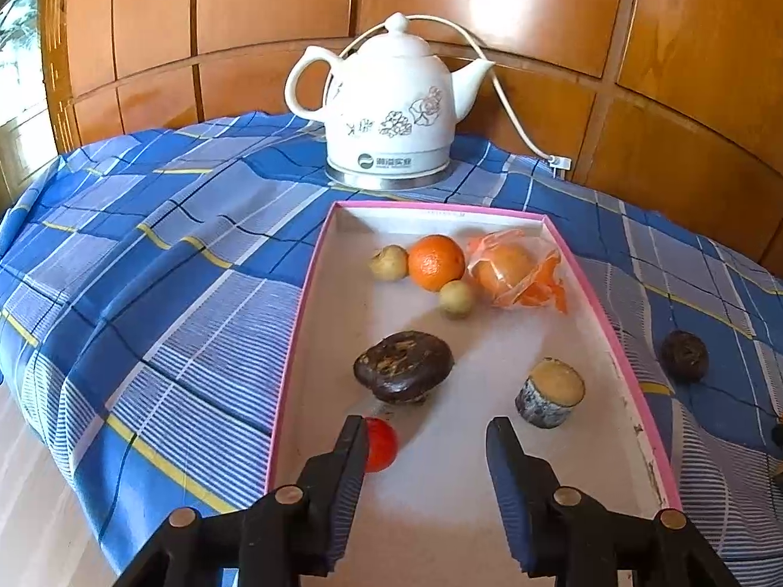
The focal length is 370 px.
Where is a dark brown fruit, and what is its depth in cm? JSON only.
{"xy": [403, 366], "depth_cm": 17.4}
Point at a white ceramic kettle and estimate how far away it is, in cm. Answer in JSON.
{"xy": [390, 106], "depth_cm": 31.1}
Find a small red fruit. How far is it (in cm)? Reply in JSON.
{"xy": [383, 445], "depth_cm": 15.6}
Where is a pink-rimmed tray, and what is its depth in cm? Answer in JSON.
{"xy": [301, 326], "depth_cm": 19.7}
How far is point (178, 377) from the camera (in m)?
0.187
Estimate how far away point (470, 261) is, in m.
0.233
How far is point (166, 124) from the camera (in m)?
0.608
